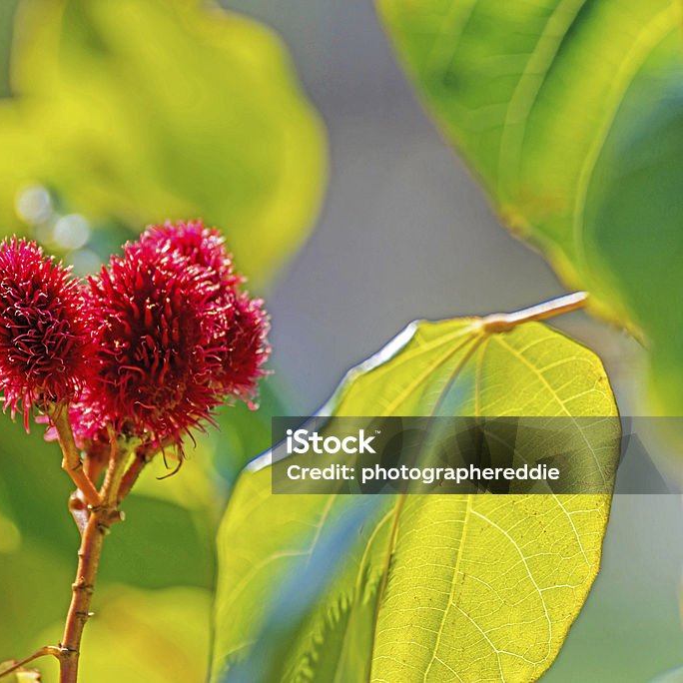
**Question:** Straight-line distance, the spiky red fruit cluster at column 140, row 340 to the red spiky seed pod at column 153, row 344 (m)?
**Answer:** 0.003 m

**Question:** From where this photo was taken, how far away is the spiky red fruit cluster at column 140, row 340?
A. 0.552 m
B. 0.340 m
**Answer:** B. 0.340 m

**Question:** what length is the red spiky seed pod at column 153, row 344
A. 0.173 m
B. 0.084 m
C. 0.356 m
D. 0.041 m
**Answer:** D. 0.041 m

